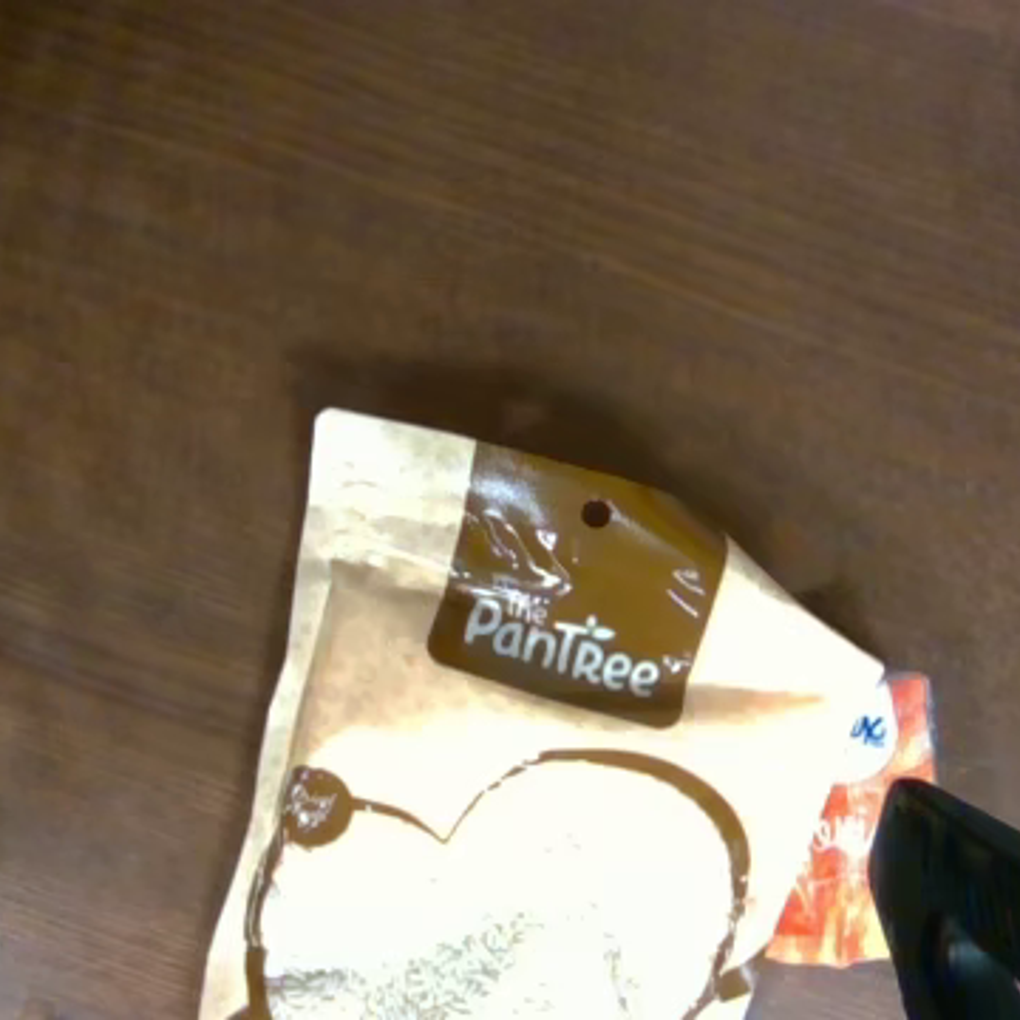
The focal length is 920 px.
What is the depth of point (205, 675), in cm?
27.3
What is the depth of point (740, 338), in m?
0.272
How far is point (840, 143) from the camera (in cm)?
27.3
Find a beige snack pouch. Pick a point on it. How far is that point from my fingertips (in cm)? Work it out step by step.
Where the fingertips would meet: pixel (415, 838), depth ≈ 9.5 cm
Beige snack pouch: pixel (565, 704), depth ≈ 24.5 cm
Forward = object depth − fingertip depth = 24.5 − 9.5 = 15.0 cm
Right of the fingertips ≈ 3.8 cm
Down from the fingertips ≈ 1.7 cm
Straight-line distance = √(forward² + right² + down²) = √(15.0² + 3.8² + 1.7²) = 15.6 cm
